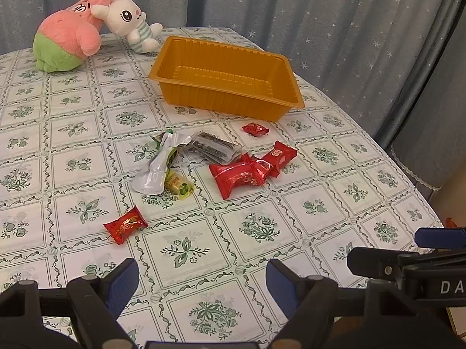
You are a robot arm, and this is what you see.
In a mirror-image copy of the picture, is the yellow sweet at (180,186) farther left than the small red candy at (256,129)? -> no
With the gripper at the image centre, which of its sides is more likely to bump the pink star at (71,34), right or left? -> left
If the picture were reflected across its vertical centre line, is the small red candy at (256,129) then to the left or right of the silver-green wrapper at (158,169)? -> left
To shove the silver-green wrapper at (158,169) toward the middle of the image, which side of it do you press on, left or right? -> left
